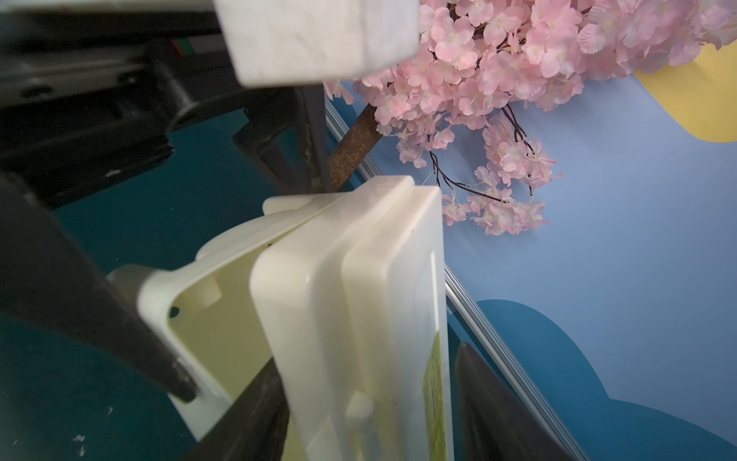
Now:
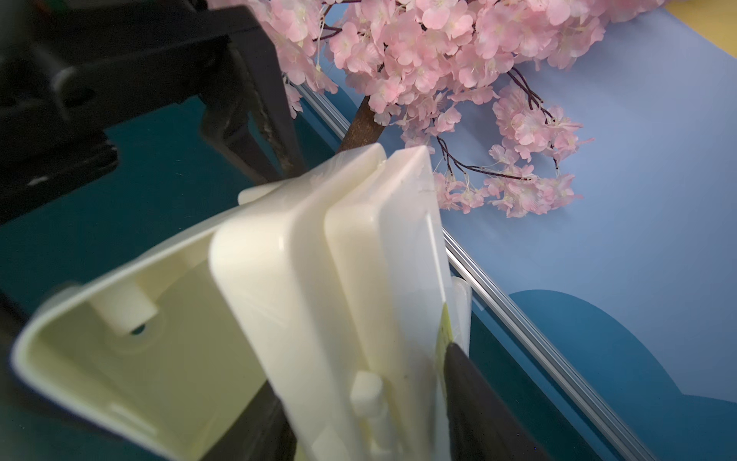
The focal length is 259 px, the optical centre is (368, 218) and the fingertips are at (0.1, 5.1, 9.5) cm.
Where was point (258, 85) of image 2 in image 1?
[309, 118]
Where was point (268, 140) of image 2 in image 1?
[305, 161]
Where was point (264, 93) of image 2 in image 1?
[312, 126]
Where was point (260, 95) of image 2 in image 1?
[309, 127]
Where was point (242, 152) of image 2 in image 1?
[271, 164]
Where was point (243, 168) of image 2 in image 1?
[269, 178]
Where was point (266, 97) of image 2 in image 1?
[313, 129]
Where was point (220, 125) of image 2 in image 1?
[259, 139]
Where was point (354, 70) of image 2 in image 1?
[368, 84]
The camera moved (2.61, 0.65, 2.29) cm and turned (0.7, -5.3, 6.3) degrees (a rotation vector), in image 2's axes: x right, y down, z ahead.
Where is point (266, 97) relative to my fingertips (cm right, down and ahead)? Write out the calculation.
Match in image 1: (313, 129)
Lens distortion: small
Without the rotation = (313, 129) rotated by (-0.7, 5.3, -6.3) degrees = (329, 139)
Shift in x = 329 − 266 = 63 px
Pixels from centre = 329 − 368 = -39 px
Depth = (focal length × move right − pixels from centre × move ahead) ÷ shift = (259 × 2.61 − (-39) × 2.29) ÷ 63 = (675.99 − (-89.31)) ÷ 63 = 765.3 ÷ 63 = 12.1 cm
Right of the camera ≈ -4.8 cm
Down from the camera ≈ -5.3 cm
From the fingertips = (right, down, depth) − fingertips = (-4.8, -5.3, 12.1) − (0.1, 5.1, 9.5) = (-4.9, -10.4, 2.6) cm
Would the fingertips close on that exact spot? no
